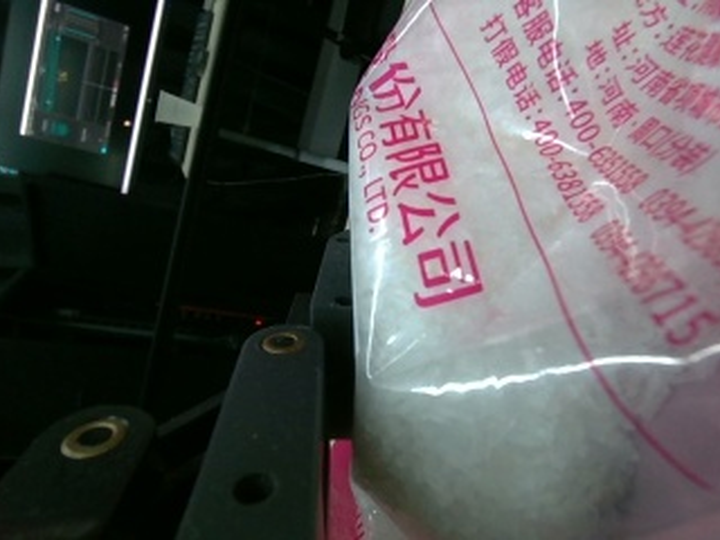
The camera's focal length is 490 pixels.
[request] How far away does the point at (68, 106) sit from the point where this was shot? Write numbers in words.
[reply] five feet
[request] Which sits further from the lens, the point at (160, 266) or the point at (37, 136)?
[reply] the point at (160, 266)
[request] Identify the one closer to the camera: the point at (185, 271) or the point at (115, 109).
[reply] the point at (185, 271)
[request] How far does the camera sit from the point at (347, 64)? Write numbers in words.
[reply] five feet
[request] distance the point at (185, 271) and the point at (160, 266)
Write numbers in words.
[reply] two feet
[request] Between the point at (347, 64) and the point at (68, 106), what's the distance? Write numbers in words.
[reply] three feet
